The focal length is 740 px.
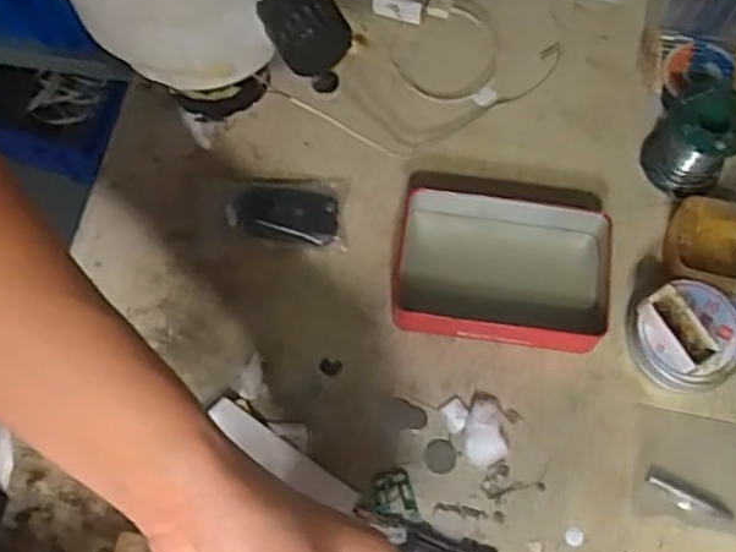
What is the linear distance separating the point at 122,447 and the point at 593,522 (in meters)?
0.280

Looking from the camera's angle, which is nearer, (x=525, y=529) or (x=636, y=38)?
(x=525, y=529)

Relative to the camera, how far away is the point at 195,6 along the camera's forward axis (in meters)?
0.297

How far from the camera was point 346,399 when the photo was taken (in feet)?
1.465

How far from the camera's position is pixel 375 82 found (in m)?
0.525

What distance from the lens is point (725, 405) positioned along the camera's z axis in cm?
43.9

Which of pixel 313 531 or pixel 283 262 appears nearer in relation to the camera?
pixel 313 531

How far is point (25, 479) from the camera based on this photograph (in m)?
0.427

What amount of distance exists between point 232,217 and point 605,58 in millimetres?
291

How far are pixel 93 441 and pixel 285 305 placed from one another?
0.718 ft

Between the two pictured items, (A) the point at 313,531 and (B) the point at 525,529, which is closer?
(A) the point at 313,531

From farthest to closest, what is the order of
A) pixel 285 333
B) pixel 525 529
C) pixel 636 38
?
pixel 636 38
pixel 285 333
pixel 525 529

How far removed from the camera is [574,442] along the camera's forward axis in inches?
17.01

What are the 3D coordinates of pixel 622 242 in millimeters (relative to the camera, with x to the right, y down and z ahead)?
(165, -21, 473)

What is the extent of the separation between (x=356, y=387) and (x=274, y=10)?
228mm

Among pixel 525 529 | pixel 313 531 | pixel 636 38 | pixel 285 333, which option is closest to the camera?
pixel 313 531

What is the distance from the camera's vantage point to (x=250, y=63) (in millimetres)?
357

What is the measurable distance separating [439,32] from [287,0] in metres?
0.251

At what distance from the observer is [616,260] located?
1.543 feet

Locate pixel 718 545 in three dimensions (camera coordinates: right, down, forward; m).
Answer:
(0.199, 0.153, 0.407)

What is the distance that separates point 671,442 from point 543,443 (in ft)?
0.253

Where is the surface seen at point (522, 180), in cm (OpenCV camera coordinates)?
(10.5, -6.5, 50.1)

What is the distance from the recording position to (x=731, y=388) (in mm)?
441
